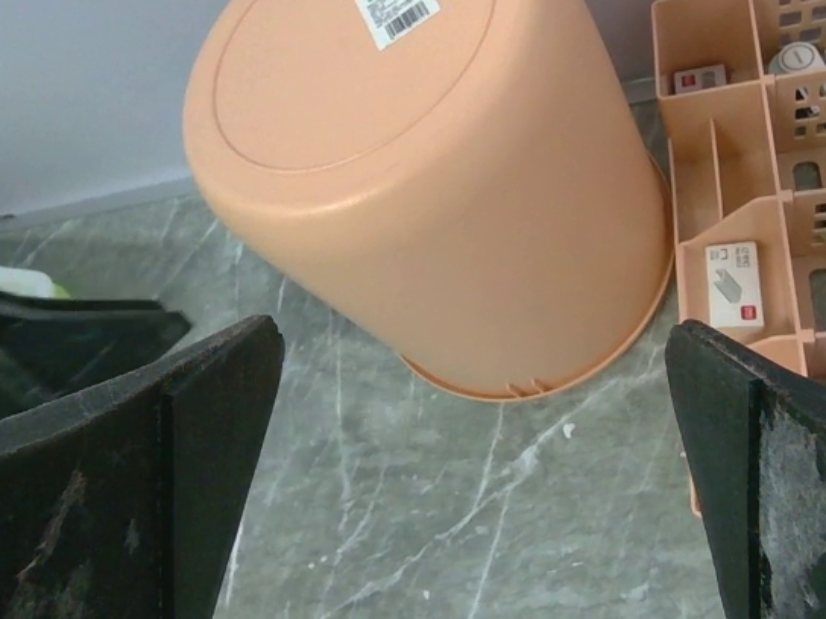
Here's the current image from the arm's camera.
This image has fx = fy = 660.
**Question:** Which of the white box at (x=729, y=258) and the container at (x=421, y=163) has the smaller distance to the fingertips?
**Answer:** the container

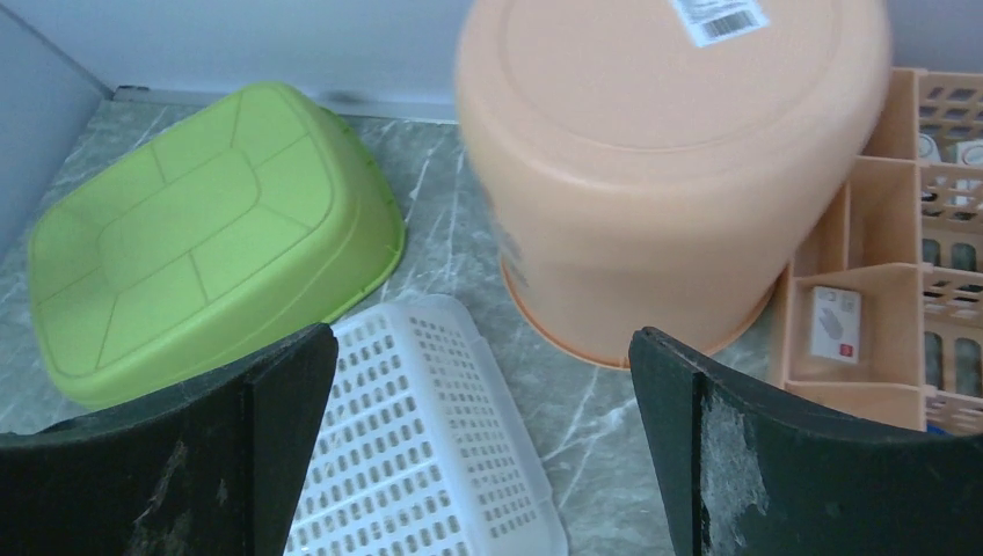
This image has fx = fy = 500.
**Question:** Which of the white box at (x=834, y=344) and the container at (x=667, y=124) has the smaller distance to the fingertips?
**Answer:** the container

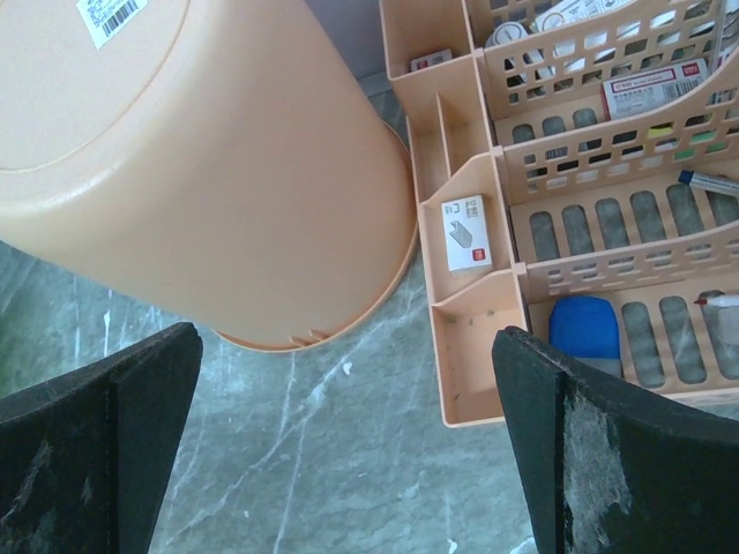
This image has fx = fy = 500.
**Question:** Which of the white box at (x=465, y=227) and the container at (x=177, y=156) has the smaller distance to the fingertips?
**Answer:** the container

